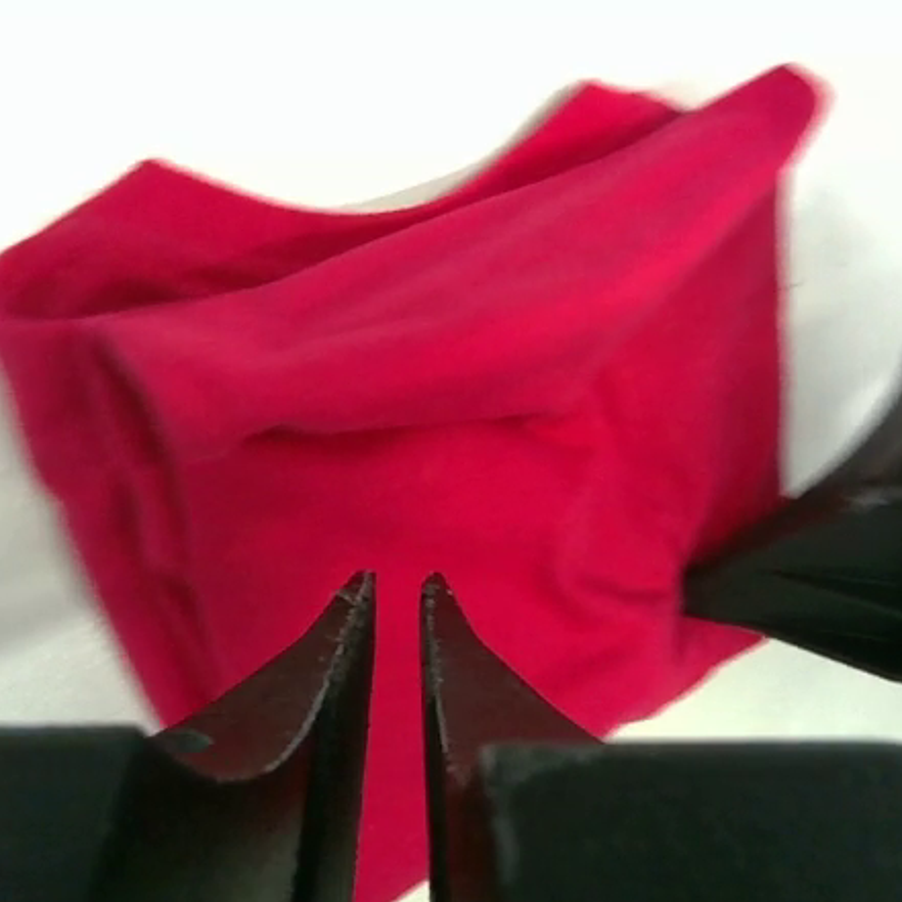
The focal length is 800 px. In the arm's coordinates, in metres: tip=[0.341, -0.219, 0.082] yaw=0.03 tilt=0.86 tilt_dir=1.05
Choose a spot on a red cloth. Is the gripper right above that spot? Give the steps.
Red cloth: pixel (444, 369)
Where the gripper would land: (285, 571)
Error right in the picture ~ 0.033 m
Error up in the picture ~ 0.049 m
Picture right, in the arm's axes = (cos(yaw), sin(yaw)) = (cos(0.03), sin(0.03)) = (1.000, 0.030)
Picture up, in the arm's axes = (-sin(yaw), cos(yaw)) = (-0.030, 1.000)
Move = error right * picture right + error up * picture up = 0.033 * (1.000, 0.030) + 0.049 * (-0.030, 1.000) = (0.032, 0.050) m
Goal = tip + move = (0.341, -0.219) + (0.032, 0.050) = (0.373, -0.169) m
Length of the move = sqrt(0.032**2 + 0.050**2) = 0.059 m
Lined up (within 0.02 m)? 0.059 >= 0.02, so no
